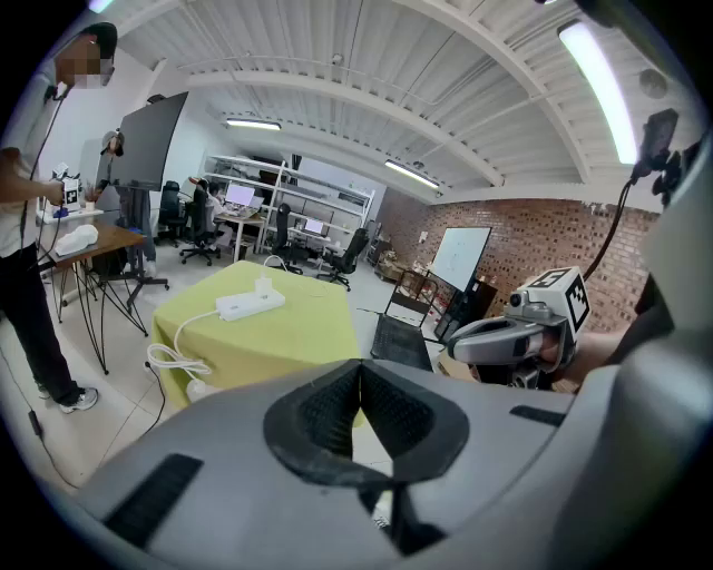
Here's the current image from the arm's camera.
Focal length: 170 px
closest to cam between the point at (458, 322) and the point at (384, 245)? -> point at (458, 322)
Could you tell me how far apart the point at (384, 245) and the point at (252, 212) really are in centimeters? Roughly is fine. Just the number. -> 457
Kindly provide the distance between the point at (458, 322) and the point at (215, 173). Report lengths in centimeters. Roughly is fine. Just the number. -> 583
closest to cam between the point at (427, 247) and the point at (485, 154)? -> point at (485, 154)
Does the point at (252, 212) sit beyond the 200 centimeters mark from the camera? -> Yes.
